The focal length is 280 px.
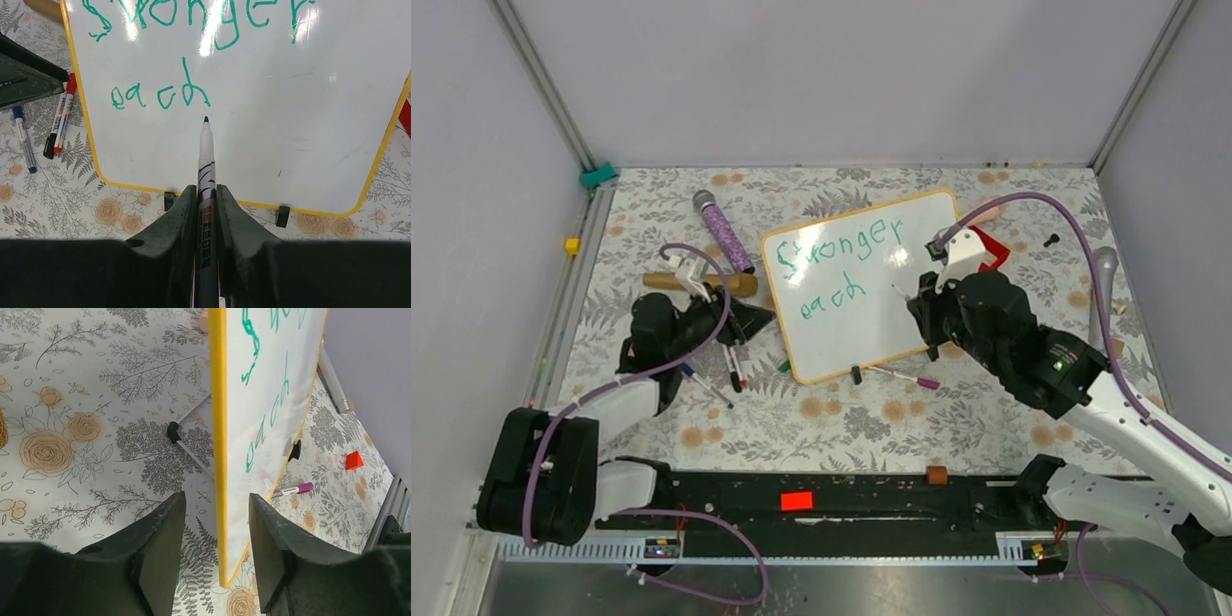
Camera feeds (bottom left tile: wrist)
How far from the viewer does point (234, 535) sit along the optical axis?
212 millimetres

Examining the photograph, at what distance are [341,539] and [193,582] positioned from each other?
0.984 ft

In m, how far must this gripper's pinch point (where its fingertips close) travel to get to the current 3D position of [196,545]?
0.148

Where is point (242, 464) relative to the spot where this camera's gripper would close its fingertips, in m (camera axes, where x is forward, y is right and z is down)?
(0.038, 0.020, -0.019)

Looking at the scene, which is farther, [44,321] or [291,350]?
[44,321]

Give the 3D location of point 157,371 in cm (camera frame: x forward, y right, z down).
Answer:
(34.7, -6.0, -11.2)

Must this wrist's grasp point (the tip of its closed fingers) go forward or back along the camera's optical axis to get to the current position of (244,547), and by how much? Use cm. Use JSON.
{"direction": "forward", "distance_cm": 11.4}

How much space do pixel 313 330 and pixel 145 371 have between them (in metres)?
0.201

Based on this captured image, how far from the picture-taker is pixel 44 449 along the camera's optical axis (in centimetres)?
23.4

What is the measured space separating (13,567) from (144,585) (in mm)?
41

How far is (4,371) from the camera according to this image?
0.241m

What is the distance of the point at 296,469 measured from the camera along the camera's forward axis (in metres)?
0.448

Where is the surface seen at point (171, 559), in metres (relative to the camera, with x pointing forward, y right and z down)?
(0.106, -0.013, 0.038)

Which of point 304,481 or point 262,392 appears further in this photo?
point 304,481

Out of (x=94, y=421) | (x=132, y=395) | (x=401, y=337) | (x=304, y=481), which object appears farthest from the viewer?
(x=401, y=337)

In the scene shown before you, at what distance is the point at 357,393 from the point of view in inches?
28.93

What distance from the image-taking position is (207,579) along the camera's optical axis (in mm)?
273

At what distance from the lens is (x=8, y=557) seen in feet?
0.113

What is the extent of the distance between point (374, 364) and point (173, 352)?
0.579m

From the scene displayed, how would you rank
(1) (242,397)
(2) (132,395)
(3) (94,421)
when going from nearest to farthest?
(1) (242,397) → (3) (94,421) → (2) (132,395)

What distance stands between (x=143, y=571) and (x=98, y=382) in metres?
0.266

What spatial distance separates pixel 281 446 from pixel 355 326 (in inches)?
22.76

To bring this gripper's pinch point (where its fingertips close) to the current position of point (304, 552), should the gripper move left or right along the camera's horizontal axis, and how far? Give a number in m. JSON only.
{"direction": "right", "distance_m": 0.020}

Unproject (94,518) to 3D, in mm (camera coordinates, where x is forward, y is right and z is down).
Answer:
(235, -93, 48)

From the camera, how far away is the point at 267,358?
0.172m

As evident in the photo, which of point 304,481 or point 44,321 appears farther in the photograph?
point 304,481

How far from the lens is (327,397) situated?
64.9 centimetres
